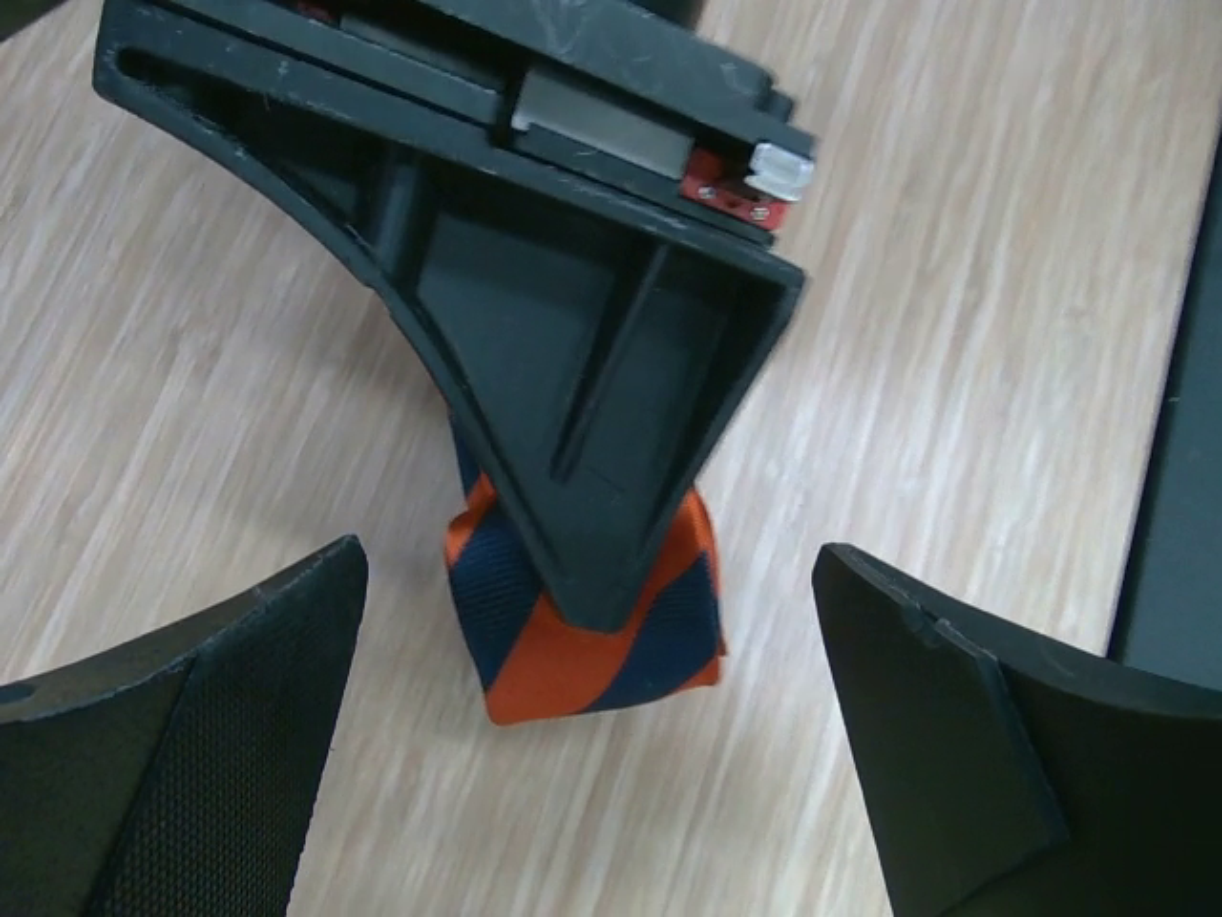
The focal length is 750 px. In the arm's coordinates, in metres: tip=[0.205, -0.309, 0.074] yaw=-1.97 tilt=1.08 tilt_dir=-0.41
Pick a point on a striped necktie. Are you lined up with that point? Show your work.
Striped necktie: pixel (545, 667)
Spot straight below the gripper: (595, 554)
Error right in the picture ~ -0.010 m
Error up in the picture ~ -0.023 m
Picture right, in the arm's axes = (cos(yaw), sin(yaw)) = (cos(-1.97), sin(-1.97)) = (-0.389, -0.921)
Picture up, in the arm's axes = (-sin(yaw), cos(yaw)) = (0.921, -0.389)
Move = error right * picture right + error up * picture up = -0.010 * (-0.389, -0.921) + (-0.023) * (0.921, -0.389) = (-0.017, 0.018) m
Goal = tip + move = (0.205, -0.309) + (-0.017, 0.018) = (0.188, -0.291) m
Distance to move = sqrt((-0.017)**2 + 0.018**2) = 0.025 m
Lined up (within 0.02 m)? 0.025 >= 0.02, so no
